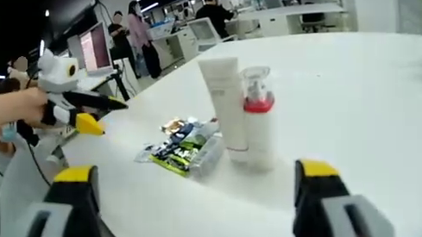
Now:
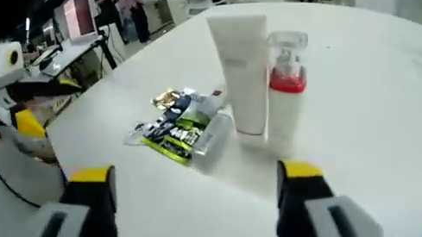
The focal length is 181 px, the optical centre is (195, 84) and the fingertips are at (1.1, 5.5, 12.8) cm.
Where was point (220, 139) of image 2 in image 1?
[214, 155]
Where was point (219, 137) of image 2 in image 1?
[213, 154]
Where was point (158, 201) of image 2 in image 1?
[161, 205]
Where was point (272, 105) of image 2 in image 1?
[247, 125]
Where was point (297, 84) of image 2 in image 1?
[265, 105]
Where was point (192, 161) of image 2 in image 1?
[191, 173]
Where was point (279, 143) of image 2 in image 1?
[259, 156]
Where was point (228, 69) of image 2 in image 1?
[214, 98]
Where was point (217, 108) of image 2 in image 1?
[213, 131]
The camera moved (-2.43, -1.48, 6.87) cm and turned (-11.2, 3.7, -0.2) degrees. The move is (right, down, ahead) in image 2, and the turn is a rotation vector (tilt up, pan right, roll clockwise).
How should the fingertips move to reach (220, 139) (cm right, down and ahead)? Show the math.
In image 1: (214, 155)
Lens distortion: too large to triangulate
Estimated depth: about 26.3 cm
Right of the camera: about 3.7 cm
Down from the camera: about 8.3 cm
Offset = (right, down, depth) - fingertips = (3.7, 8.3, 26.3) - (1.1, 5.5, 12.8) = (2.6, 2.8, 13.5) cm
Between the fingers? no
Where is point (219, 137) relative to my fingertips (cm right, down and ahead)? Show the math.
In image 1: (213, 154)
Lens distortion: too large to triangulate
Estimated depth: about 25.9 cm
Right of the camera: about 3.5 cm
Down from the camera: about 7.9 cm
Offset = (right, down, depth) - fingertips = (3.5, 7.9, 25.9) - (1.1, 5.5, 12.8) = (2.4, 2.4, 13.1) cm
Between the fingers? no
